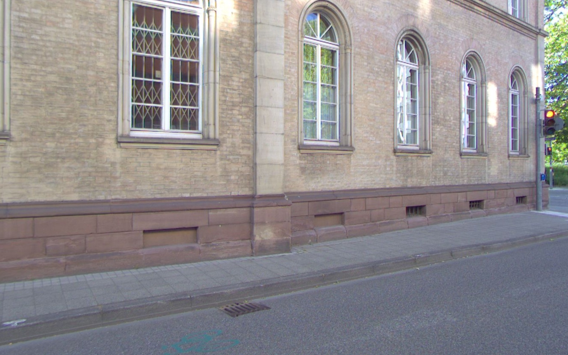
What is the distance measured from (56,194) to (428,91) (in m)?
8.96

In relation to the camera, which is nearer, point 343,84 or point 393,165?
point 343,84

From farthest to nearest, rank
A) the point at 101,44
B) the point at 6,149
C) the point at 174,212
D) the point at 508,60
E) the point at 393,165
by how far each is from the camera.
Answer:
the point at 508,60, the point at 393,165, the point at 174,212, the point at 101,44, the point at 6,149

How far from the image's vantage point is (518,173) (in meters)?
14.5

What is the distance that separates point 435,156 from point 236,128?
20.9 ft

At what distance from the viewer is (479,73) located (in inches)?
498

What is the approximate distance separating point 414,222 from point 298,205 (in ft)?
12.3

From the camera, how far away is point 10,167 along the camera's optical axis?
16.7ft

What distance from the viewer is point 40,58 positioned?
17.1 feet

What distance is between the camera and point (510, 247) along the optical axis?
27.7ft

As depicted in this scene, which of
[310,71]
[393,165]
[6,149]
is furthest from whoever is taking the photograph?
[393,165]

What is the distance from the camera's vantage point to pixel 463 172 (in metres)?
12.1

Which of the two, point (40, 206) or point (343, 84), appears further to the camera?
point (343, 84)

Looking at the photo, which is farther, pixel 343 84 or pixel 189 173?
pixel 343 84

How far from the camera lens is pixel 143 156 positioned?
6.01 meters

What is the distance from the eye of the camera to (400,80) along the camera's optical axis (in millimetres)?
10441

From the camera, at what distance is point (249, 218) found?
21.7 feet

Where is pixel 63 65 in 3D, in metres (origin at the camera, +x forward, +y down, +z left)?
(5.38, -1.44, 2.96)

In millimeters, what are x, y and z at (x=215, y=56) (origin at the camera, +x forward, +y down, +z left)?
(6531, -1845, 1088)

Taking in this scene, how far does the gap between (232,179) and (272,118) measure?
1.20 m

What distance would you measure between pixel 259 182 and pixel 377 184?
3.58 m

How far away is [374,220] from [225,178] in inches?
156

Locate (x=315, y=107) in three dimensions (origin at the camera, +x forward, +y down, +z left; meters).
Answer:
(8.49, -1.38, -0.63)
